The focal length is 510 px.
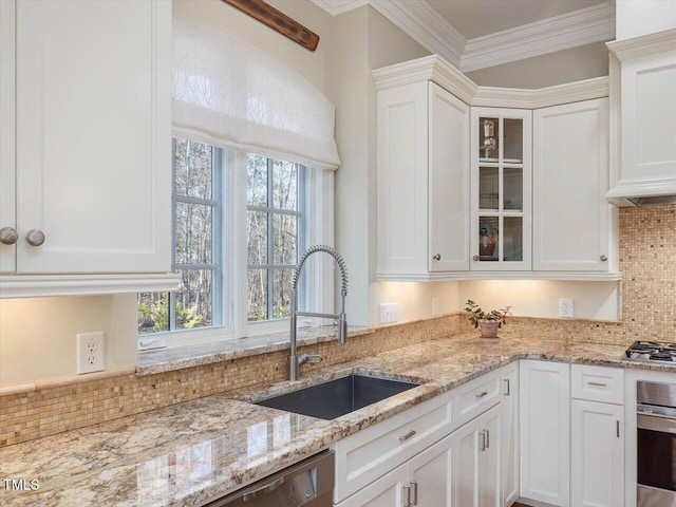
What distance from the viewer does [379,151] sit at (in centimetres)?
273

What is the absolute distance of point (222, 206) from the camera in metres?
2.25

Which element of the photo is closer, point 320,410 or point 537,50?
point 320,410

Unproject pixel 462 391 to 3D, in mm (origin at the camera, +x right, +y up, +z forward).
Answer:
(531, -590, 2193)

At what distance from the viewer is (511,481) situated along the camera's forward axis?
271cm

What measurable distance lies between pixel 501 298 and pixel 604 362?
3.16ft

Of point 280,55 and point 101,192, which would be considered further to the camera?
point 280,55

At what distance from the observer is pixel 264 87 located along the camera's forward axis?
2.30 m

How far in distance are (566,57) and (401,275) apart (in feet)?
6.03

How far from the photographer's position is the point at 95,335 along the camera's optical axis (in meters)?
1.52

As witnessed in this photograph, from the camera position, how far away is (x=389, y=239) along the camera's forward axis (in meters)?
2.70

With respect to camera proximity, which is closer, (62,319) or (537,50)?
(62,319)

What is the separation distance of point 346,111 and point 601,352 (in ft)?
6.15

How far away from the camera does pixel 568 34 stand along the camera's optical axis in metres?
3.18

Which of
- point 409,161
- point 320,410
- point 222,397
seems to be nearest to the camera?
point 222,397

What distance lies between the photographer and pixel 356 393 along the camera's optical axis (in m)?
2.29

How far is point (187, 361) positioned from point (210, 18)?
1.39 metres

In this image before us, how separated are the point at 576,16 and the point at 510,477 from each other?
2.69 m

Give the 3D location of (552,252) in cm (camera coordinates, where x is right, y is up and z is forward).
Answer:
(125, 0, 298)

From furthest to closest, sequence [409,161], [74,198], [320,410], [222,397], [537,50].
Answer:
[537,50] → [409,161] → [320,410] → [222,397] → [74,198]

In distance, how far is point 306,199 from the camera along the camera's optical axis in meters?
2.71

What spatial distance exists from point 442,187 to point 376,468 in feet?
5.03

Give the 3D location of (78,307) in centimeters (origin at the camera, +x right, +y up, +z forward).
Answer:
(-76, -16, 149)
